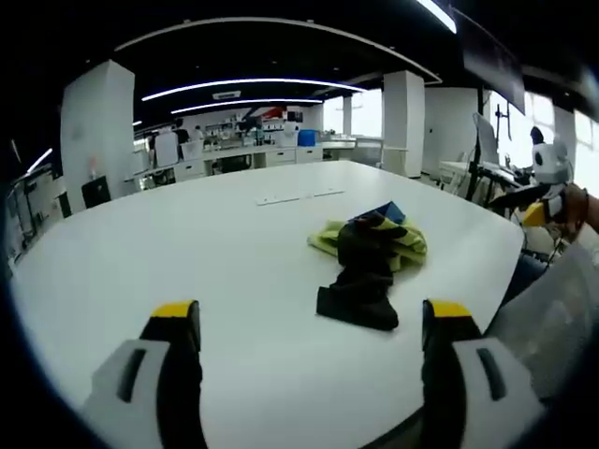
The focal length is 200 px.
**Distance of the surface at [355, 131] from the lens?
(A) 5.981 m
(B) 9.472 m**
A

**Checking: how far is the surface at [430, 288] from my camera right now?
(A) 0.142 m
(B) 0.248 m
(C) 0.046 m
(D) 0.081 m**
B

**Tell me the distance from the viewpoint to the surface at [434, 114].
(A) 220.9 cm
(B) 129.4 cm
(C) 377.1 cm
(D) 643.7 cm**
C

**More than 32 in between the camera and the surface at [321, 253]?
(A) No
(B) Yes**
A

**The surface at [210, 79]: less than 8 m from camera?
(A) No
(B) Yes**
B

